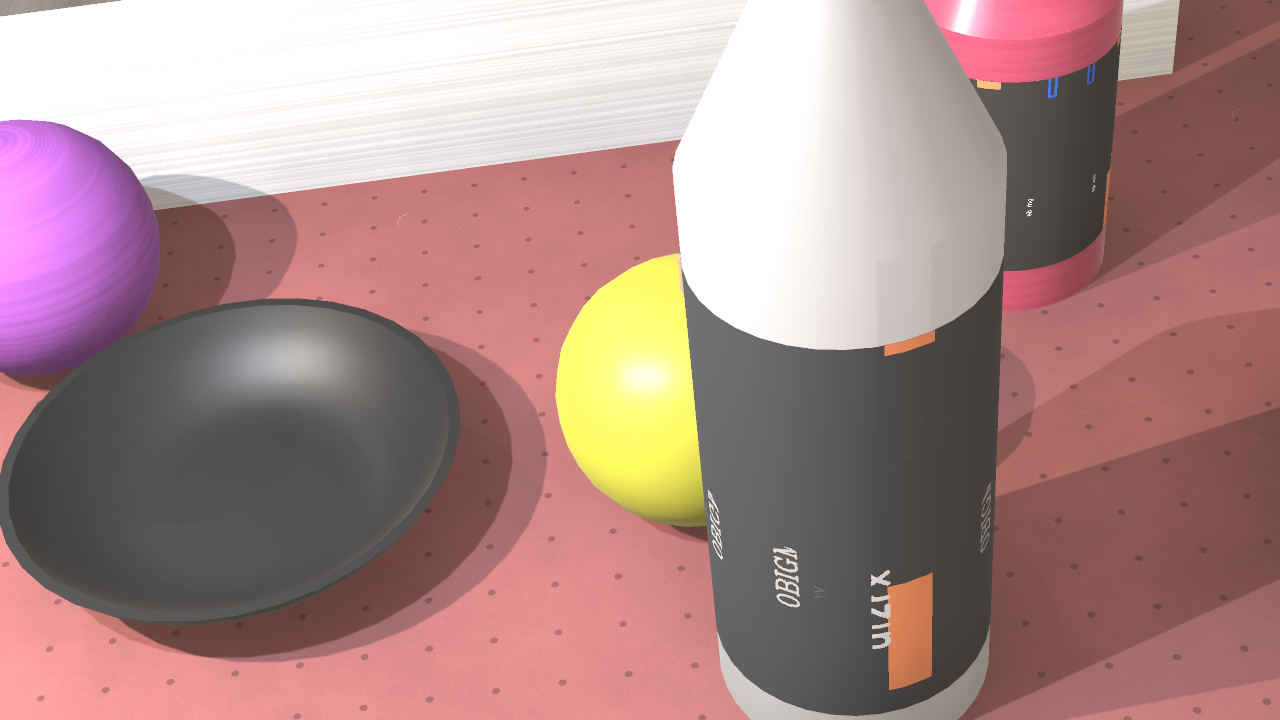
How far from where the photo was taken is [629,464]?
0.487 m

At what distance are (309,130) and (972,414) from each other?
11.88 inches

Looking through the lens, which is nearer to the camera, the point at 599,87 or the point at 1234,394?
the point at 1234,394

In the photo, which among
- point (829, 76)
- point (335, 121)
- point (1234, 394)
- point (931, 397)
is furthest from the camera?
point (335, 121)

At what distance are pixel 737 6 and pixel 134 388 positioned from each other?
0.718 ft

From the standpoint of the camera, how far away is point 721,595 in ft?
1.494

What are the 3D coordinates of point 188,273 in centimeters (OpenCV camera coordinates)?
(-14.1, -2.7, 62.4)

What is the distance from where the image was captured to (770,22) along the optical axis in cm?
36.0

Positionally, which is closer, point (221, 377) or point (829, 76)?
point (829, 76)

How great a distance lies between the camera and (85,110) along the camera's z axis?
24.59 inches

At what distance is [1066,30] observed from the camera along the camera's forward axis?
51.6 centimetres

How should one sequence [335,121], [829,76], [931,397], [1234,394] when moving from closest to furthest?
[829,76]
[931,397]
[1234,394]
[335,121]

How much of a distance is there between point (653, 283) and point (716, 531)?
3.16 inches

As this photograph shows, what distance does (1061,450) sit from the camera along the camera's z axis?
20.89 inches

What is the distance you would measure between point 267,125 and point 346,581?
0.181 meters

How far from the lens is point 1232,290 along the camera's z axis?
0.573m

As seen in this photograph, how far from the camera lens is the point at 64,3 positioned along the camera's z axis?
727mm

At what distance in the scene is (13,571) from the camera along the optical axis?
0.532 m

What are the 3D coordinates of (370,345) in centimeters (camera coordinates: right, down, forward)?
(-7.6, -0.4, 56.1)

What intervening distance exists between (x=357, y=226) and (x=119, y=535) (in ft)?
0.475

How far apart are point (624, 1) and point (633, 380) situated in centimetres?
18.0

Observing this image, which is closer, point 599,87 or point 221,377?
point 221,377

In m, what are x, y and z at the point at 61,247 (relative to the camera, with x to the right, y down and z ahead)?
(-0.159, -0.031, 0.547)
